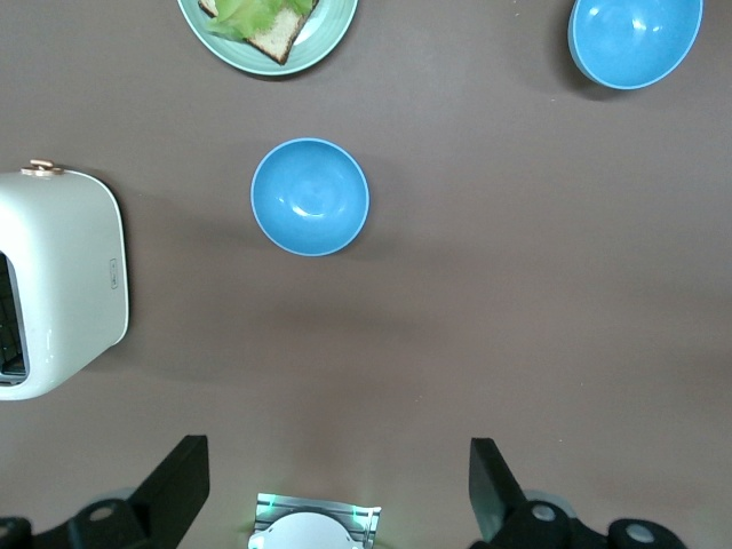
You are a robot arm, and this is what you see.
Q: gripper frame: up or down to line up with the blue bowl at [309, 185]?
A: You'd move up.
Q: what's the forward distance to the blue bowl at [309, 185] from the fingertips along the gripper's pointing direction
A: 0.394 m more.
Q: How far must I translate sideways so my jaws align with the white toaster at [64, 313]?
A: Roughly 0.308 m left.
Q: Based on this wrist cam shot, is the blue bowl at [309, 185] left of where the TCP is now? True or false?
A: true
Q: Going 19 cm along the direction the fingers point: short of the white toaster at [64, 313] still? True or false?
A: true
